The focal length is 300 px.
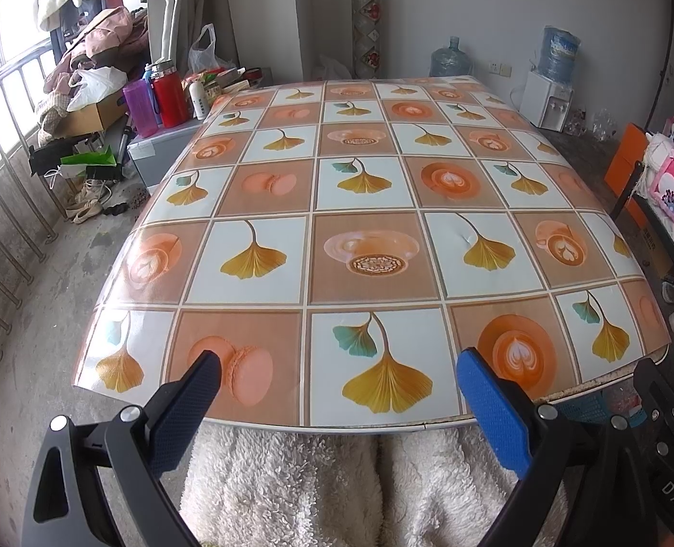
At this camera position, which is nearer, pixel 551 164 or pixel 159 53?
pixel 551 164

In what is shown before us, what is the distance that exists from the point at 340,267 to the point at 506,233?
163mm

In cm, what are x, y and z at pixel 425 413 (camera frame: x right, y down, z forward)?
(5.4, 8.6, 16.0)

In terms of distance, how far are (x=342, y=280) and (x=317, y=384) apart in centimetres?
8.2

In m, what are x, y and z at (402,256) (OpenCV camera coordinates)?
(0.053, -0.014, 0.237)

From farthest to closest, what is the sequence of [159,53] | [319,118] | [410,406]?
[159,53]
[319,118]
[410,406]

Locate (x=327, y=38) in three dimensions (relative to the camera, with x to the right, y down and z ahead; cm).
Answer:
(-6.0, -137.7, 131.8)

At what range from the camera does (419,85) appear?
19.97 inches

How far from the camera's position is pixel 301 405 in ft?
0.550

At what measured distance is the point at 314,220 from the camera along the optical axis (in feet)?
0.872

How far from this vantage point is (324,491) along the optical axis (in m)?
0.165

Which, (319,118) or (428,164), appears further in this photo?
(319,118)

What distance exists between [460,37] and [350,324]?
2.021 metres

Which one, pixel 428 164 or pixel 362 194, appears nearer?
pixel 362 194

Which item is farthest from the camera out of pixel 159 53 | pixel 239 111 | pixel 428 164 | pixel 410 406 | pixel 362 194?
pixel 159 53

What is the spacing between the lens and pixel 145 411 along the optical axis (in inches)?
2.52

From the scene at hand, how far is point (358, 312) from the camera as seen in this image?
0.206m

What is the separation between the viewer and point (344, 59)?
4.663 ft

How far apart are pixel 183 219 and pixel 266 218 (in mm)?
96

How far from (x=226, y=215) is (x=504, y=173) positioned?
1.066 ft

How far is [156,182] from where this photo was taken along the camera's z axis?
74.2 centimetres

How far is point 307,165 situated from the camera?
1.062 ft

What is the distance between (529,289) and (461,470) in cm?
15.5
